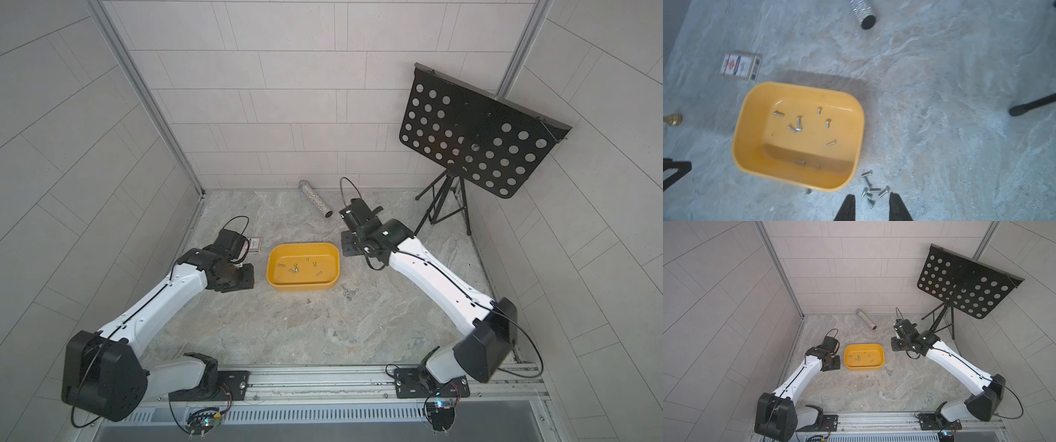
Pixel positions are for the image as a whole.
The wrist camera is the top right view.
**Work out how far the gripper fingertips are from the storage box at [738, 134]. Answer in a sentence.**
Distance is 35.2cm.

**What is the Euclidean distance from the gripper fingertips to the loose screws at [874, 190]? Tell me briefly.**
approx 23.4cm

